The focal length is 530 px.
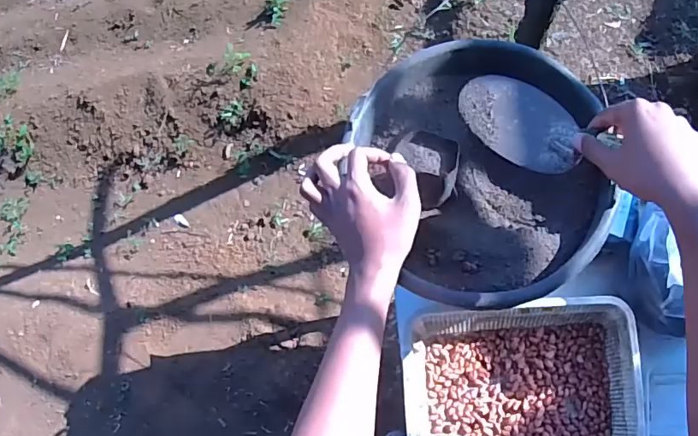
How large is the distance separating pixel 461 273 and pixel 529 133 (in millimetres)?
157

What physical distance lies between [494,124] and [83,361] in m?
1.174

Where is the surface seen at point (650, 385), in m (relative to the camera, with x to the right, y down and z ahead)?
(0.374, 0.197, 0.553)

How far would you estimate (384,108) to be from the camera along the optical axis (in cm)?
60.5

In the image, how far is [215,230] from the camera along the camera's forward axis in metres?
1.483

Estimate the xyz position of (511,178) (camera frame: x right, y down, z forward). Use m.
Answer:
(0.180, -0.048, 0.575)

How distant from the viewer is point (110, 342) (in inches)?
49.02

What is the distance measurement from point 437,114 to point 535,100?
123 mm

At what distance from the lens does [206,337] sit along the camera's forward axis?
1.235 metres

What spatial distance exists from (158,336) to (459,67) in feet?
3.277

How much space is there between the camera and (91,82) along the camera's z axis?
1.561m

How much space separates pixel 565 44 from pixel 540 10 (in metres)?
0.350

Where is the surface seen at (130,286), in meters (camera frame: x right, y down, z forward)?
(-0.611, 0.160, 1.372)

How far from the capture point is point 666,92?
4.503ft

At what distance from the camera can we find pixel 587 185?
0.518m

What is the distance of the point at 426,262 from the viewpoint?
51.8cm

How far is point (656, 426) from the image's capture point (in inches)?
21.20
